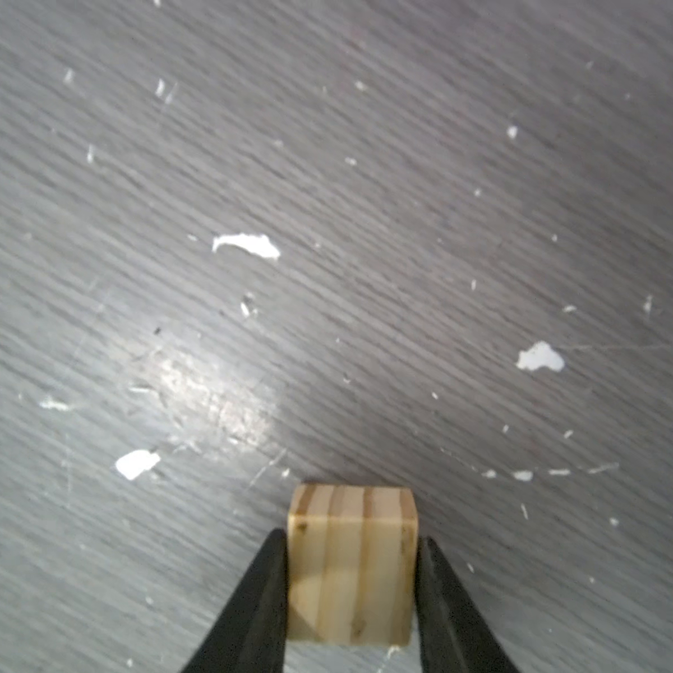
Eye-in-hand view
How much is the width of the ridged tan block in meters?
0.03 metres
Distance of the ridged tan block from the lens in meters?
0.08 metres
